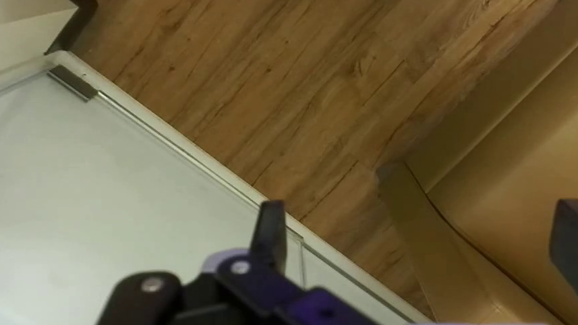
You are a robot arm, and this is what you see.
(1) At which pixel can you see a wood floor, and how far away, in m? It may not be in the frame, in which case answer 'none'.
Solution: (273, 63), 1.26 metres
